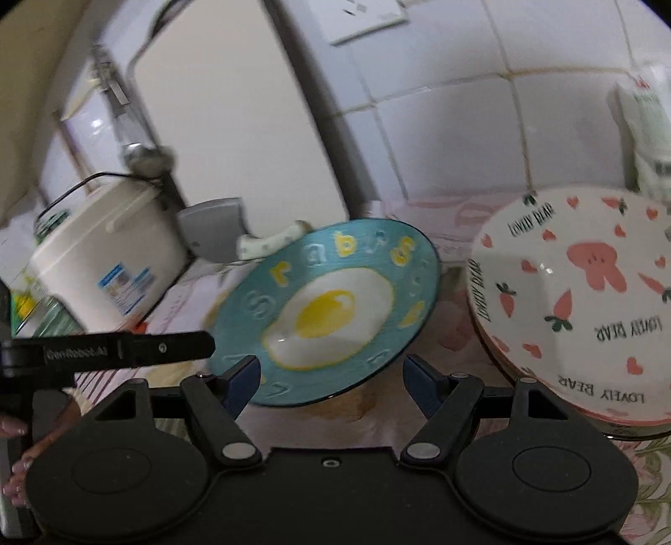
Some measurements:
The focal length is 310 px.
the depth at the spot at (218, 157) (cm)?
36.8 centimetres

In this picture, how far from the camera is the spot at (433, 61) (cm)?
23.4 centimetres

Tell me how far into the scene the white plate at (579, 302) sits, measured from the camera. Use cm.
14.8 centimetres

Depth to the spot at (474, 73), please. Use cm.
22.6 centimetres

